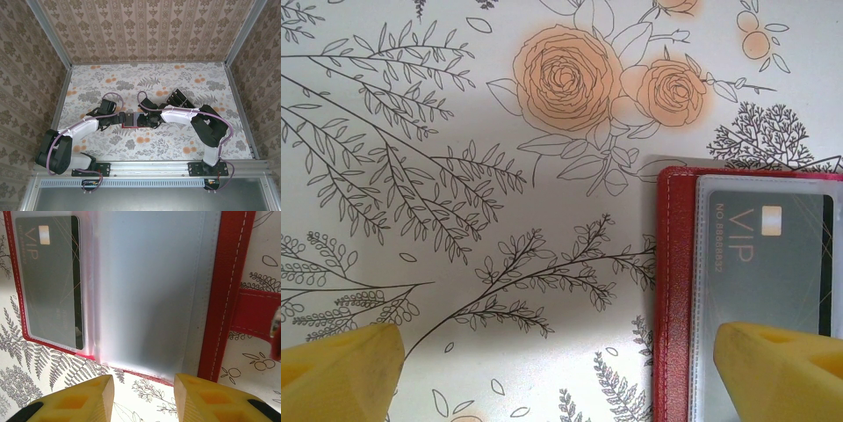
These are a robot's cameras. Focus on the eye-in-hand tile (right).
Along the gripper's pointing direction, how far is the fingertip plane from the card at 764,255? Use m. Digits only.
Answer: 0.037
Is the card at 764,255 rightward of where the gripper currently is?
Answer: Yes
